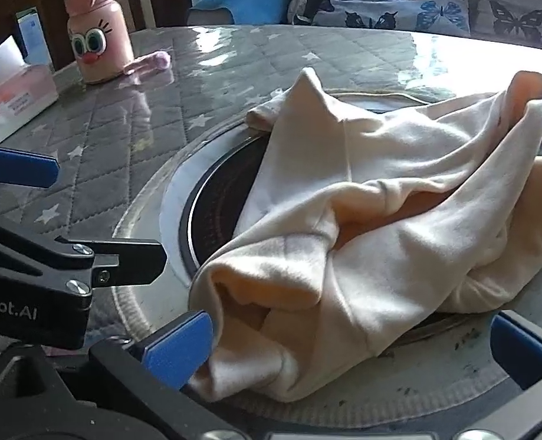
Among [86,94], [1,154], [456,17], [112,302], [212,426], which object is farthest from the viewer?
[456,17]

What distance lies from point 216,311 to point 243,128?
0.246 meters

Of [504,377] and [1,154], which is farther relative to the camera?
[1,154]

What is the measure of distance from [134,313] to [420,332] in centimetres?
15.6

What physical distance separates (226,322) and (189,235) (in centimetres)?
12.0

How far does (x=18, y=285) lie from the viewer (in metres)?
0.104

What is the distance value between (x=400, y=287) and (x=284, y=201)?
11.2 cm

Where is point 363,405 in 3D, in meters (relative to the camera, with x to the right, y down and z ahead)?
(0.038, 0.082, 0.178)

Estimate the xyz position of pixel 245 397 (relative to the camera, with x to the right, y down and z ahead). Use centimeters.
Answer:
(-1.4, 8.2, 19.2)

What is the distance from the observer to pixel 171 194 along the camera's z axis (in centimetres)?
32.7

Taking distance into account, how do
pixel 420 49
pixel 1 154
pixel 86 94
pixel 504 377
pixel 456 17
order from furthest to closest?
pixel 456 17
pixel 86 94
pixel 420 49
pixel 1 154
pixel 504 377

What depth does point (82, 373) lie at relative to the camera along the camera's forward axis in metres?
0.082

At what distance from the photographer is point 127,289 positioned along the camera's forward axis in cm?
25.5

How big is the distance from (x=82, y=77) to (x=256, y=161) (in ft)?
1.253

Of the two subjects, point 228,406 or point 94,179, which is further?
point 94,179

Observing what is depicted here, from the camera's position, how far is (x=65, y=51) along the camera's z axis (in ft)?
9.048

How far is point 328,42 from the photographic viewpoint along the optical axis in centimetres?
53.1

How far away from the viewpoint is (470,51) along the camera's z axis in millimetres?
459

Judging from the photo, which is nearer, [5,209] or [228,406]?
[228,406]

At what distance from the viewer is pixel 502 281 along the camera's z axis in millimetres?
199

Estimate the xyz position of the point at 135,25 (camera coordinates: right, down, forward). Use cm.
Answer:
(-96.0, -127.9, 266.5)

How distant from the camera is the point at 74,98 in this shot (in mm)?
547

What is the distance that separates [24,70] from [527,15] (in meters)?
1.596
